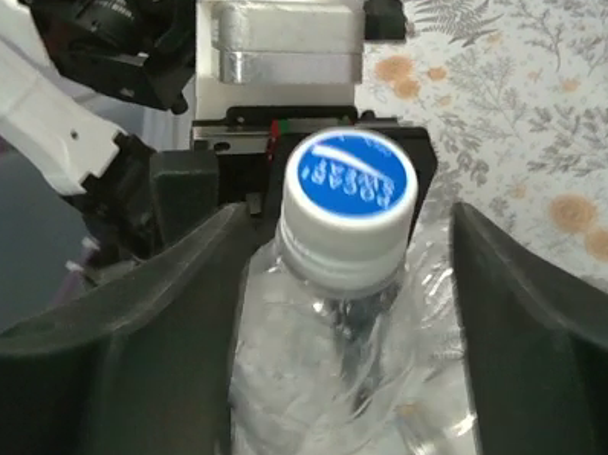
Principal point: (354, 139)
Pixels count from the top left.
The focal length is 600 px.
Identify the bottle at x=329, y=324 and give its position relative to the camera as x, y, z in m, using the axes x right, y down, z forward. (-0.006, 0.046, 0.148)
